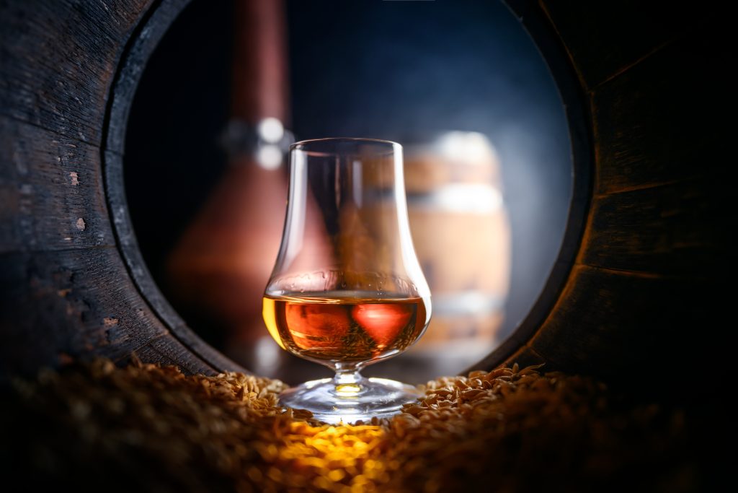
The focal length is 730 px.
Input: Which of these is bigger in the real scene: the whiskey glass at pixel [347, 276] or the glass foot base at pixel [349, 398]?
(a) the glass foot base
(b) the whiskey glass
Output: b
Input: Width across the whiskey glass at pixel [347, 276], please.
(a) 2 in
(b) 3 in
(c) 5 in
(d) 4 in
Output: b
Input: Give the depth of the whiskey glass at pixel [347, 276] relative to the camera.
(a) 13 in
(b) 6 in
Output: a
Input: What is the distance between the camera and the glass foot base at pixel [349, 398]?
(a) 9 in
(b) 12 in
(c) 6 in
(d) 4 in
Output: b
